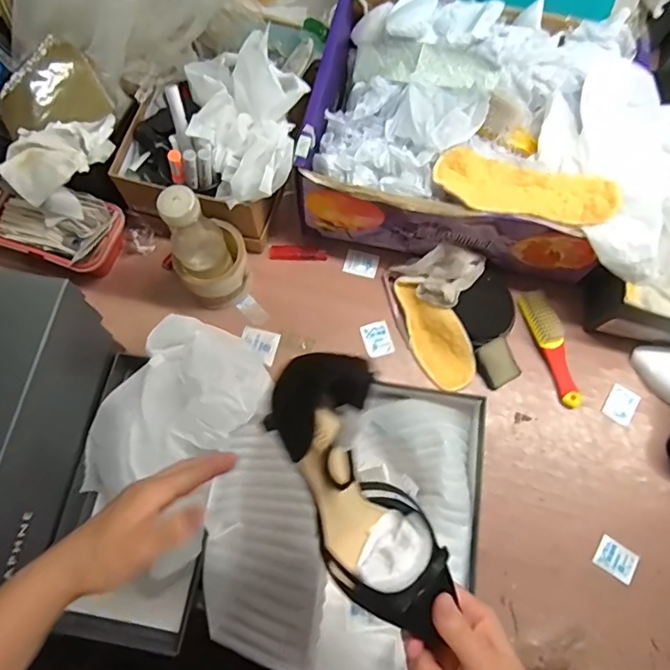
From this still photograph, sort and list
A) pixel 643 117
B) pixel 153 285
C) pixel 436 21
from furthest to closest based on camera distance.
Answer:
pixel 153 285 > pixel 436 21 > pixel 643 117

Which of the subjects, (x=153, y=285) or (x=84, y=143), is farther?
(x=153, y=285)

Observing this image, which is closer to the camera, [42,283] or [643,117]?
[42,283]

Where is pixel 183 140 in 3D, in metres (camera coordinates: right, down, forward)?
(-0.181, -0.233, 0.617)

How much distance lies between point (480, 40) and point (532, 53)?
2.57 inches

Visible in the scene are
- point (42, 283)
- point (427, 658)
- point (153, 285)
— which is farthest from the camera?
point (153, 285)

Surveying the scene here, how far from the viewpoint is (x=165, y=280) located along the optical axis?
708 mm

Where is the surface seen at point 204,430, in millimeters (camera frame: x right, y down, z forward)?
(-141, 104, 555)

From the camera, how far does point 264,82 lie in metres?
0.588

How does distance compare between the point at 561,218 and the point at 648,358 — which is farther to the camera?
the point at 648,358

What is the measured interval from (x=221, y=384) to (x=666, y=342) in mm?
553

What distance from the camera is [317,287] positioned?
72.1 centimetres

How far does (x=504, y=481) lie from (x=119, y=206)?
0.601 m

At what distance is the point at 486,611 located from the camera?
39.4 centimetres

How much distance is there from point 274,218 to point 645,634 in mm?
688

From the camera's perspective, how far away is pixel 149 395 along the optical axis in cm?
56.8

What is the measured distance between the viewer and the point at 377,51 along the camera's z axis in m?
0.663

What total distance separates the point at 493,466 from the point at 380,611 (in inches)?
11.37

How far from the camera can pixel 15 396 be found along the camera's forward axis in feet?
1.485

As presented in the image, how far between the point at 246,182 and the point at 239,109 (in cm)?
9.9

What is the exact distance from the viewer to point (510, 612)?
576 mm

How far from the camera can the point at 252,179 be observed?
23.37 inches

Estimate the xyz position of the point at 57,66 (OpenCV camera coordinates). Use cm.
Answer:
(-34.3, -33.2, 63.6)
